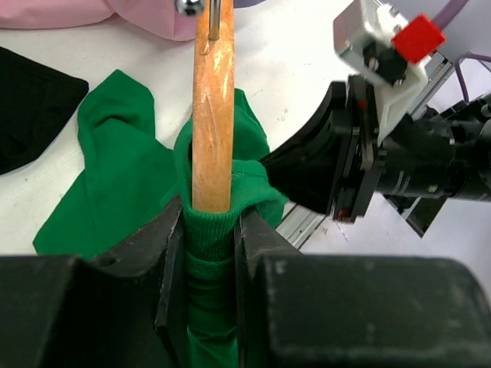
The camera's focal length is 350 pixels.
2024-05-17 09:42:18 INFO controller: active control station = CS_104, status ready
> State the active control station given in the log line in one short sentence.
The active control station is CS_104.
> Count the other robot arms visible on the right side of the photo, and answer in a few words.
One robot arm
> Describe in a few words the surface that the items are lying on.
A plain white surface
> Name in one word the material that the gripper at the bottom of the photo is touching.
Fabric
